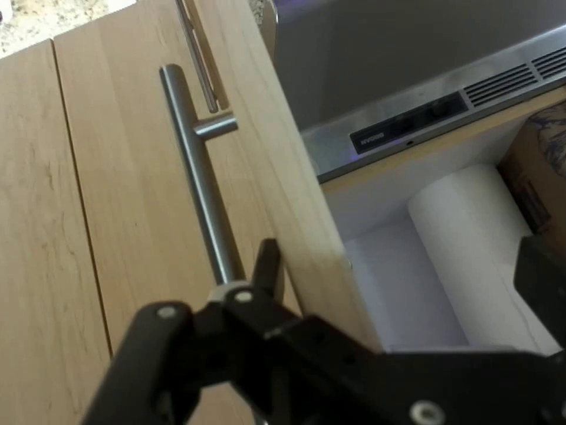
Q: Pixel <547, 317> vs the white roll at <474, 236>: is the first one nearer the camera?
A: yep
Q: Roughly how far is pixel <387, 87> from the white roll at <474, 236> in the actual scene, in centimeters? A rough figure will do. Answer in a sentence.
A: Measured in 3D, the distance from pixel <387, 87> to the white roll at <474, 236> is 25 centimeters.
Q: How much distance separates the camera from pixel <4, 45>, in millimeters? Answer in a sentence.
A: Pixel <4, 45> sits 1120 millimeters from the camera.
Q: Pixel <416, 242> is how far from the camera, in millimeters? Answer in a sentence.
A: In this image, the depth of pixel <416, 242> is roughly 731 millimeters.
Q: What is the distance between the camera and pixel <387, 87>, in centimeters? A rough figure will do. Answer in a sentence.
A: The distance between the lens and pixel <387, 87> is 51 centimeters.
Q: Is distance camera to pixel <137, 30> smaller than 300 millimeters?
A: nope
